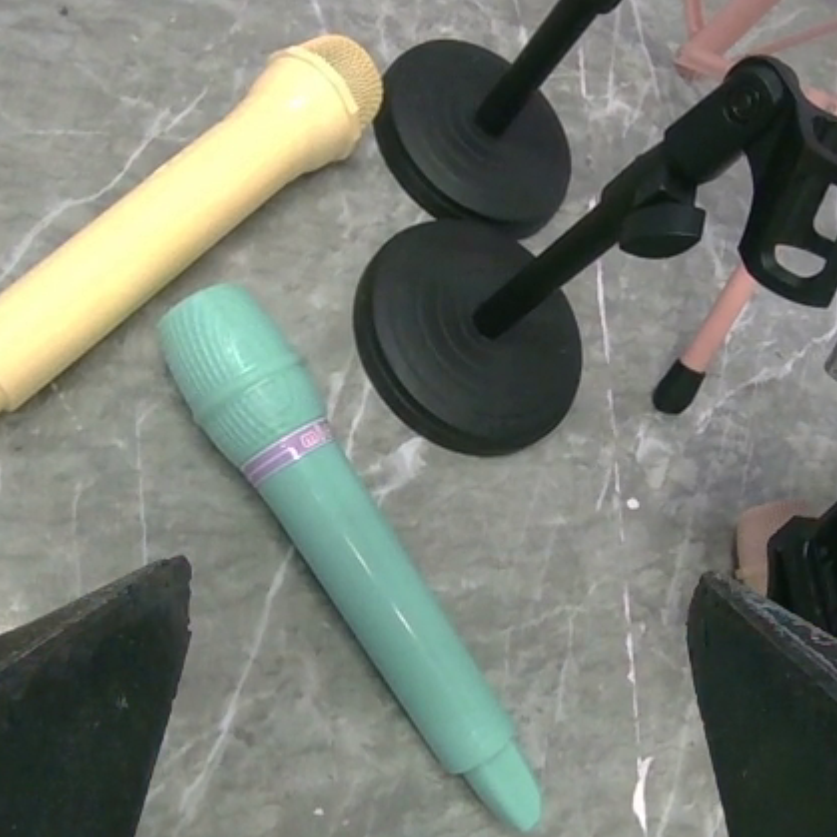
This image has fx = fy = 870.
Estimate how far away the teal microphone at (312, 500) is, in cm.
32.2
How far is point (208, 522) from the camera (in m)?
0.33
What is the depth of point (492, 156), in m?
0.43
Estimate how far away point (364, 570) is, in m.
0.32
